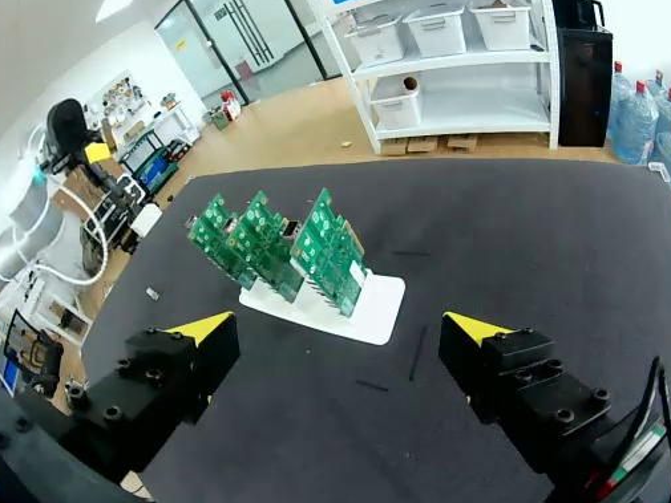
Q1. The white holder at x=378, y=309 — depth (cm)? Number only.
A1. 29.6

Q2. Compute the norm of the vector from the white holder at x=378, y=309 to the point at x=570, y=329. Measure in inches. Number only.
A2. 8.1

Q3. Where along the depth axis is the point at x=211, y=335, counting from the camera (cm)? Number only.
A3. 8.8

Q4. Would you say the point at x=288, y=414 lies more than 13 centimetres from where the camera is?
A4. yes

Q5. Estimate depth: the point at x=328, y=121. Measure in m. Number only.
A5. 2.292

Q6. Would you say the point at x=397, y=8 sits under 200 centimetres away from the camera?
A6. yes

